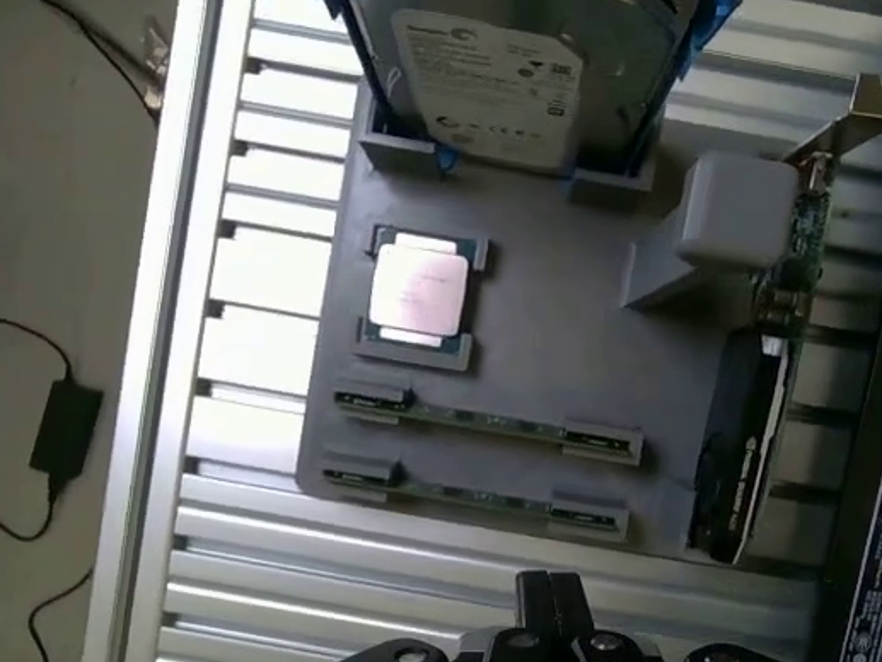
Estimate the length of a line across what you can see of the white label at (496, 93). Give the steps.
Actual size ≈ 6.3 cm
Edges: (405, 74), (577, 111)
Size in the image = √((577 - 405)² + (111 - 74)²) = 176 px
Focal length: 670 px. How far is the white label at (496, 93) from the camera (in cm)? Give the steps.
Distance from the camera = focal length × actual size / size in the image = 670 × 6.3 / 176 = 24.0 cm
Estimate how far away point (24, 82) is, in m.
1.23
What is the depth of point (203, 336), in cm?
33.8
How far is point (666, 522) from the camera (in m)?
0.33
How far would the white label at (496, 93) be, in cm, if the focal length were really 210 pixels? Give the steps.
Distance from the camera = focal length × actual size / size in the image = 210 × 6.3 / 176 = 7.5 cm
